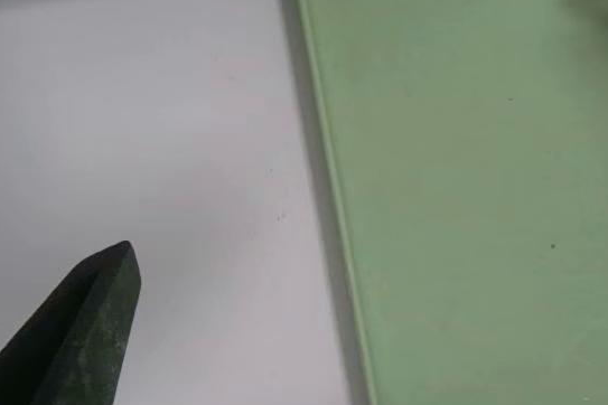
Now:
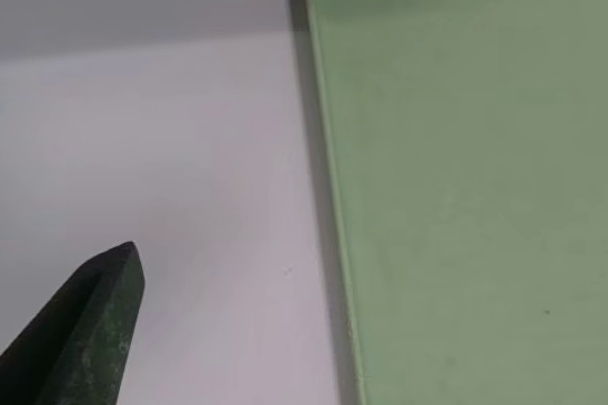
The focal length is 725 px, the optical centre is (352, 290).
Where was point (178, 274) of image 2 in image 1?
[169, 226]
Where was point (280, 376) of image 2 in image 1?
[279, 326]
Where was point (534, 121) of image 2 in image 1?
[534, 47]
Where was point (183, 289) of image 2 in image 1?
[174, 241]
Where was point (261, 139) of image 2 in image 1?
[247, 81]
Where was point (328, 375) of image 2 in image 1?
[329, 323]
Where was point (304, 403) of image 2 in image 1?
[304, 353]
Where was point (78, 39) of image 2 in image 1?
out of view
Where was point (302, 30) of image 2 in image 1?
out of view
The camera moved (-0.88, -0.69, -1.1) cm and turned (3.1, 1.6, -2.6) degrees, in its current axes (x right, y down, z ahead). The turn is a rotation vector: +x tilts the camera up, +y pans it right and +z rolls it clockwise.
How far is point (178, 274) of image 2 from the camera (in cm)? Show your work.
Same point in image 1: (169, 226)
Lens distortion: small
Corrected for the turn = (169, 226) rotated by (-3.1, -1.6, 2.6) degrees = (150, 256)
Disparity in x = 150 − 178 = -28 px
Pixels from centre = 150 − 352 = -202 px
Depth = (focal length × move right − pixels from centre × move ahead) / disparity = (725 × (-0.88) − (-202) × (-1.1)) / (-28) = (-638 − 222.2) / (-28) = -860.2 / (-28) = 30.7 cm
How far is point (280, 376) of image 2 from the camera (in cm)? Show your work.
Same point in image 1: (279, 326)
Lens distortion: small
Corrected for the turn = (279, 326) rotated by (-3.1, -1.6, 2.6) degrees = (256, 362)
Disparity in x = 256 − 280 = -24 px
Pixels from centre = 256 − 352 = -96 px
Depth = (focal length × move right − pixels from centre × move ahead) / disparity = (725 × (-0.88) − (-96) × (-1.1)) / (-24) = (-638 − 105.6) / (-24) = -743.6 / (-24) = 31.0 cm
